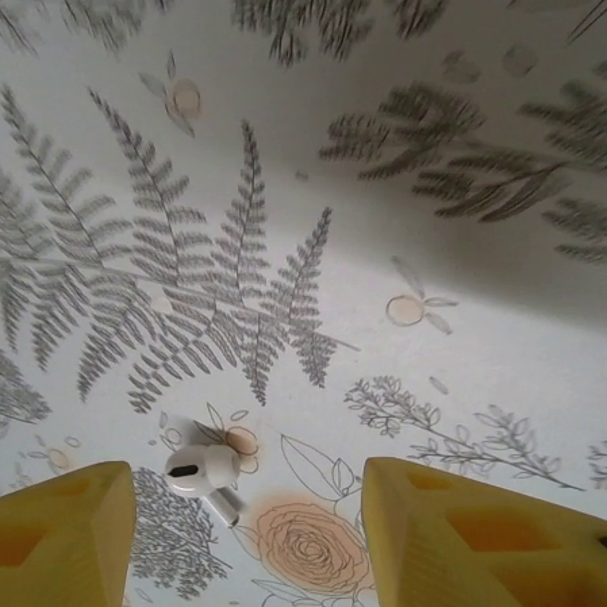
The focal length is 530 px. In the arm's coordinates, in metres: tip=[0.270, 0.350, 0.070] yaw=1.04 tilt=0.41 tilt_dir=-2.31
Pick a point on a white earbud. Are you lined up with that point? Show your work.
White earbud: pixel (200, 471)
Spot straight below the gripper: (325, 350)
Gap right in the picture ≈ -0.033 m
Gap up in the picture ≈ -0.040 m
Picture right, in the arm's axes = (cos(yaw), sin(yaw)) = (cos(1.04), sin(1.04)) = (0.506, 0.862)
Picture up, in the arm's axes = (-sin(yaw), cos(yaw)) = (-0.862, 0.506)
Move = gap right * picture right + gap up * picture up = -0.033 * (0.506, 0.862) + (-0.040) * (-0.862, 0.506) = (0.018, -0.049) m
Target = tip + move = (0.270, 0.350) + (0.018, -0.049) = (0.288, 0.301) m
Distance to move = sqrt(0.018^2 + (-0.049)^2) = 0.052 m
Lined up (within 0.02 m)? 0.052 >= 0.02, so no
